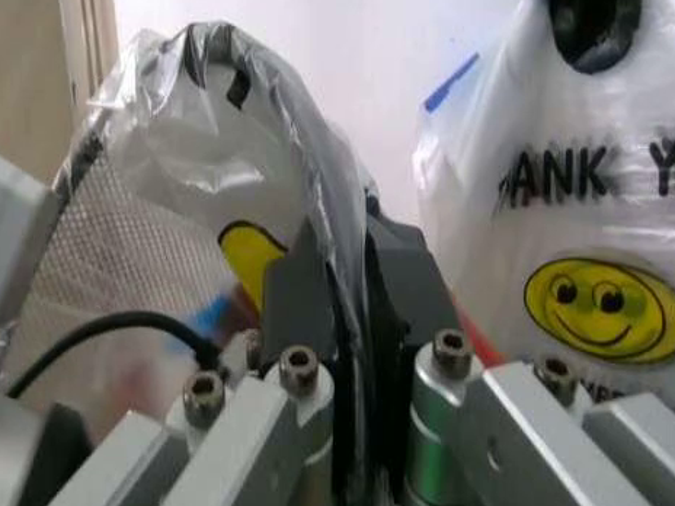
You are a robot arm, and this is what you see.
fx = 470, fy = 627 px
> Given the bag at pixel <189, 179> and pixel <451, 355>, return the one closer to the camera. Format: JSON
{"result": "pixel <451, 355>"}
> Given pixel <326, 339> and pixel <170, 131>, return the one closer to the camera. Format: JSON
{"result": "pixel <326, 339>"}
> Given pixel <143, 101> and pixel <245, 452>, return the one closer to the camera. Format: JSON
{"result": "pixel <245, 452>"}
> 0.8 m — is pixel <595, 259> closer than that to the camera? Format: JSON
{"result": true}
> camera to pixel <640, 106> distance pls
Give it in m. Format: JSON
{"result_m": 0.367}
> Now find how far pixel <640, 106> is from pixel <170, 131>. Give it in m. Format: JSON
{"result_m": 0.348}
